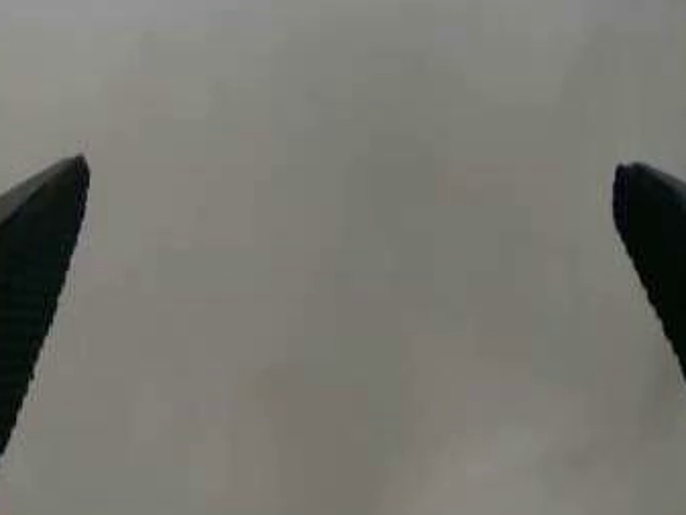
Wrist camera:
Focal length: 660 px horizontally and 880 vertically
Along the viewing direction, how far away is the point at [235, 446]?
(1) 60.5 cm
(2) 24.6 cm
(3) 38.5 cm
1
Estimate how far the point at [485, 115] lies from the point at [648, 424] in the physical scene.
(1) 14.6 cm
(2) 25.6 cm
2
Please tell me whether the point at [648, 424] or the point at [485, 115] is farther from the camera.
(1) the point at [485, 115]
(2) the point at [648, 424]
2
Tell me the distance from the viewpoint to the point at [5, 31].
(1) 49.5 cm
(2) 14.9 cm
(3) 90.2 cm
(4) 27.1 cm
1
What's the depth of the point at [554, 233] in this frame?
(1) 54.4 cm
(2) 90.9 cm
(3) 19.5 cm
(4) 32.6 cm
1
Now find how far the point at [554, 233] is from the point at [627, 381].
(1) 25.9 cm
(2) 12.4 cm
2
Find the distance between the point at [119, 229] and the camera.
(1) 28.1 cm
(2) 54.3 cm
2
